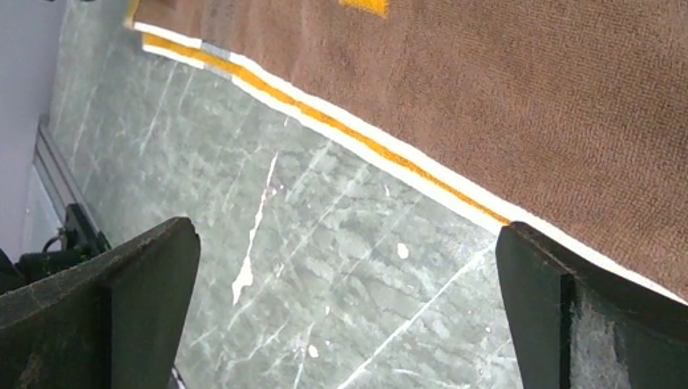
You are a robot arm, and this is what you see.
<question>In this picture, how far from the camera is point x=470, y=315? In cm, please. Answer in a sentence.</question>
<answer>The estimated depth of point x=470, y=315 from the camera is 24.4 cm.</answer>
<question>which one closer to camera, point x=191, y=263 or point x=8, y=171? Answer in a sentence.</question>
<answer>Of point x=8, y=171 and point x=191, y=263, the one nearer the lens is point x=191, y=263.</answer>
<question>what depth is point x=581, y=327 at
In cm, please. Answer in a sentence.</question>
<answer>Point x=581, y=327 sits 9.1 cm from the camera.</answer>
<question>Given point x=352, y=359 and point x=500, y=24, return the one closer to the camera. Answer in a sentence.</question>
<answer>Checking point x=352, y=359 against point x=500, y=24, the one with less depth is point x=500, y=24.</answer>
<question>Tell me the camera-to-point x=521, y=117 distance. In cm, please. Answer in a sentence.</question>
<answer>From the viewpoint of this photo, point x=521, y=117 is 21.1 cm away.</answer>
